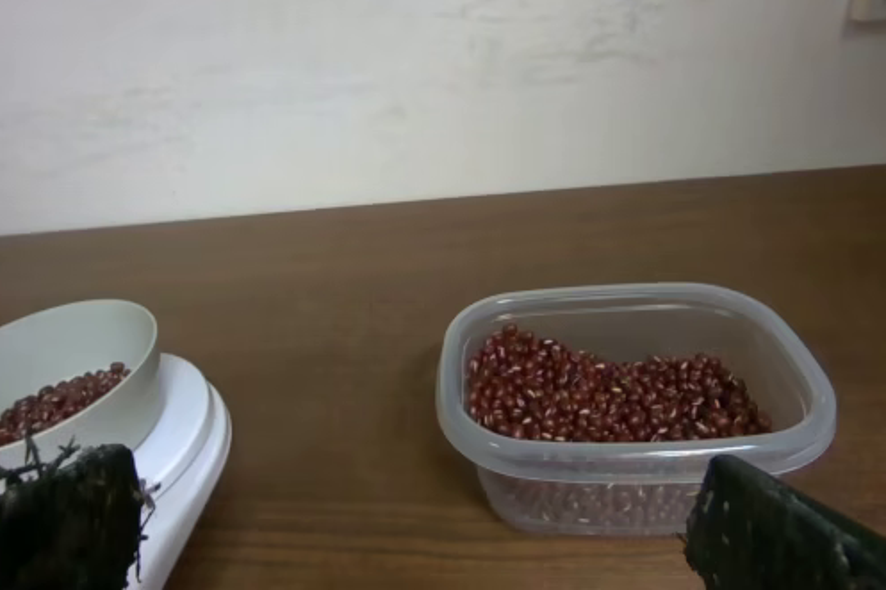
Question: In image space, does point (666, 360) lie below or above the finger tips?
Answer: In the frame, point (666, 360) is above the finger tips.

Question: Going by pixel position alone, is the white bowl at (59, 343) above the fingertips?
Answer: Yes.

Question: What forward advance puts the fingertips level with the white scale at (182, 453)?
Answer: I'd say 0.155 m.

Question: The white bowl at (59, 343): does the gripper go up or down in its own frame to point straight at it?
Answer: To aim directly at the white bowl at (59, 343), the end effector must shift, in its own frame, down.

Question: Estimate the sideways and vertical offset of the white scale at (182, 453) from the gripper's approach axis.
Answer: Move the gripper 0.124 m left and 0.137 m down.

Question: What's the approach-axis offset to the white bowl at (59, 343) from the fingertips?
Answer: Approx. 0.216 m.

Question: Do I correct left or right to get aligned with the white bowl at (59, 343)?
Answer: Left, I think.

